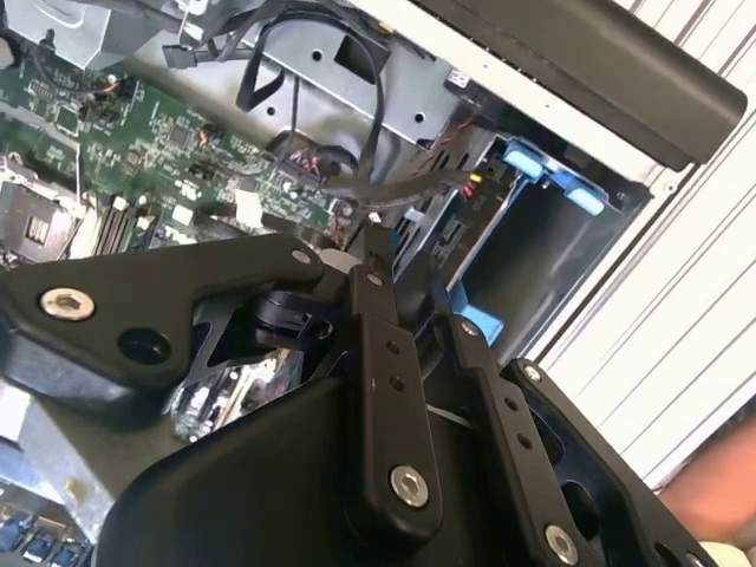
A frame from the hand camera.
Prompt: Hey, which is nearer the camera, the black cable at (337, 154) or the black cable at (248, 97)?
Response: Between the black cable at (337, 154) and the black cable at (248, 97), the lens is nearest to the black cable at (248, 97).

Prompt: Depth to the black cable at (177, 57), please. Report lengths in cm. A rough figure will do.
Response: The black cable at (177, 57) lies at roughly 30 centimeters from the camera.

